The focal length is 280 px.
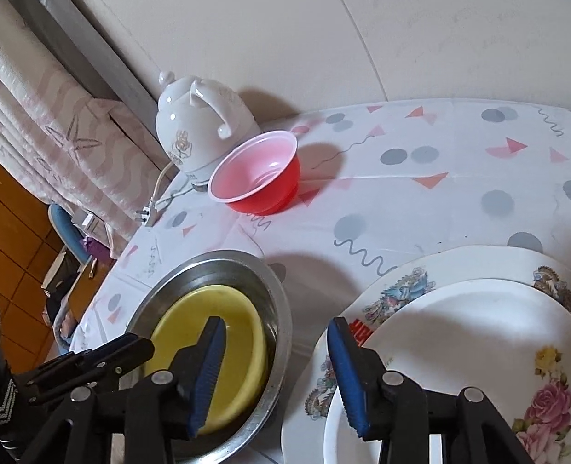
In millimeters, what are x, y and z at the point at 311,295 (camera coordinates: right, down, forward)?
(21, 50, 221)

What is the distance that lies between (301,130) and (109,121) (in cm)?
46.0

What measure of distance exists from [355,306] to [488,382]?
0.096m

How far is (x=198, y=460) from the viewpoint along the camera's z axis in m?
0.115

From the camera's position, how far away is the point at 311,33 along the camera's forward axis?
332 millimetres

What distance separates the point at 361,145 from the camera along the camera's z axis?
0.324 m

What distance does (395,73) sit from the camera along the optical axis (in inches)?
13.01

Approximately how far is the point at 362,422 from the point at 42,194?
1.589 meters

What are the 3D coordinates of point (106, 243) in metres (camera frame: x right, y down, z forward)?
(-0.694, 0.035, 0.944)

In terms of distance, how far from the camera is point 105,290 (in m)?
0.406

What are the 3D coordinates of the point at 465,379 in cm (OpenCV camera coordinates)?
(10.2, 8.0, 11.9)

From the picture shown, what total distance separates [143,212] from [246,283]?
34.7 cm

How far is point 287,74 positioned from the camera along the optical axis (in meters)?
0.408

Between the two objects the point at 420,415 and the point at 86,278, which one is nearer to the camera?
the point at 420,415

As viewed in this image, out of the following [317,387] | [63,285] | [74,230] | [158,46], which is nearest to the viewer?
[317,387]

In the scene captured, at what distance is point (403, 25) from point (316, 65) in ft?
0.497

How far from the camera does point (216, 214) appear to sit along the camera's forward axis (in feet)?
1.236

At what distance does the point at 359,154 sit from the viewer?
315mm

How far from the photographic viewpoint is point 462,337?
0.130 m

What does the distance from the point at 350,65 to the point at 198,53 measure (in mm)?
272

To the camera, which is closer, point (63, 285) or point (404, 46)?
point (404, 46)

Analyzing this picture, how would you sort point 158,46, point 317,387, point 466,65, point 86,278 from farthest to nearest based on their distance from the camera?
point 86,278
point 158,46
point 466,65
point 317,387

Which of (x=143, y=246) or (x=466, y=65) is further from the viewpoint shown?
(x=143, y=246)
